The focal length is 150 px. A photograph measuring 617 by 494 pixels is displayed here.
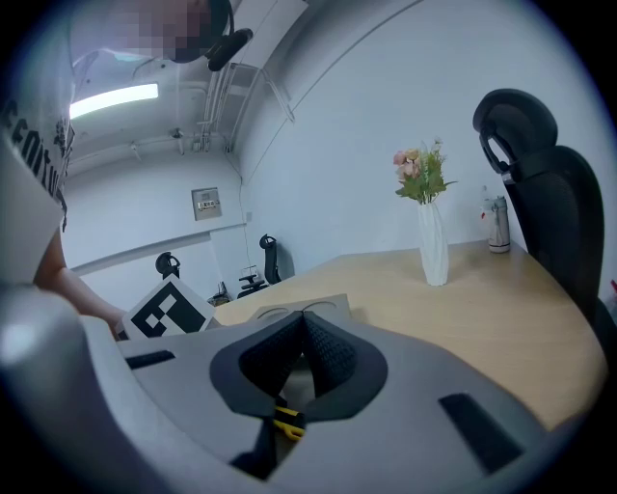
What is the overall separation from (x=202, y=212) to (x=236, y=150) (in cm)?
135.8

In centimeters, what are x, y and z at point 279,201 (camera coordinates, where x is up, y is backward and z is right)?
(46.1, -166.4, -32.3)

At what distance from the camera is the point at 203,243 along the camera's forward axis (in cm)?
217.9

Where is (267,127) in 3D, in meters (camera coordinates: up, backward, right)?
(1.384, -1.500, -0.479)

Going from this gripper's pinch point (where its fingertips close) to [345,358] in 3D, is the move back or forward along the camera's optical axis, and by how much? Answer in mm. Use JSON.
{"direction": "back", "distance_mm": 46}

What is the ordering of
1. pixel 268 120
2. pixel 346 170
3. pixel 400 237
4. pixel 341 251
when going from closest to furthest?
1. pixel 400 237
2. pixel 346 170
3. pixel 341 251
4. pixel 268 120

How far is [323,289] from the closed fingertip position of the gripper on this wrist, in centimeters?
45.3

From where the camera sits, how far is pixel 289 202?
150.0cm

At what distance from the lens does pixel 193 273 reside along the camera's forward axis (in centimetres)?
202.7

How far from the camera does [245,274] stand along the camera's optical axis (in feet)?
8.007

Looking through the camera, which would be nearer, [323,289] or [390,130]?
[323,289]

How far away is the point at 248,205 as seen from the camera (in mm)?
2529

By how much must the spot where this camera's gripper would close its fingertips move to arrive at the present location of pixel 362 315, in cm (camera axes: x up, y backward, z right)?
(-12.2, -20.1, 13.9)

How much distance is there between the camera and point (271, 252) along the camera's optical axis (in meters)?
1.652

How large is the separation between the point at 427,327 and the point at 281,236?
1715 mm

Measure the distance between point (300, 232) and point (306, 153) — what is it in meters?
0.742

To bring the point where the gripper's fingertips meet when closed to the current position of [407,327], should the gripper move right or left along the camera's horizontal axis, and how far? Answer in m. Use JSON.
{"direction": "right", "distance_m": 0.194}

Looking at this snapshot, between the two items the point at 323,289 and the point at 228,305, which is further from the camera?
the point at 228,305

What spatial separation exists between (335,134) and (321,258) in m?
1.006

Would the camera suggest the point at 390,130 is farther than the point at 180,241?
No

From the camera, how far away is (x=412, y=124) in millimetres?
523

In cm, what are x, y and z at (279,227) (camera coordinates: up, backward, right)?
(16.6, -180.3, -34.5)

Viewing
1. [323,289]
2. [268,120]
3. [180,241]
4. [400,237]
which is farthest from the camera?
[180,241]

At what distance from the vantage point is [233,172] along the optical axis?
8.172 feet

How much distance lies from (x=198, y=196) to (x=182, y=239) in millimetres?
783

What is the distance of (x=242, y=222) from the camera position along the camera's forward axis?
2514mm

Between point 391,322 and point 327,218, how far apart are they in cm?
97.1
